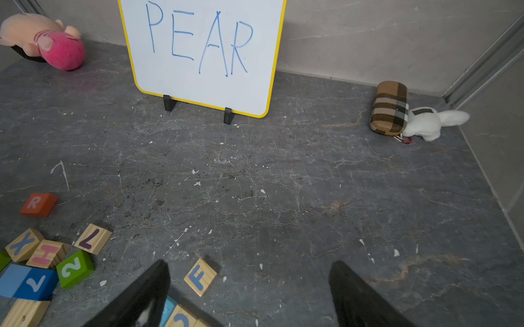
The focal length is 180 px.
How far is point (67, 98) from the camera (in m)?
0.416
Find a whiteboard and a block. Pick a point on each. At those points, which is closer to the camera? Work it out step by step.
Whiteboard: at (202, 47), depth ≈ 33.3 cm
Block: at (201, 276), depth ≈ 23.1 cm
Depths: 23.1 < 33.3
Answer: block
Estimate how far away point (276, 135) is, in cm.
37.5
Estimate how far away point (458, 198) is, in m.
0.313
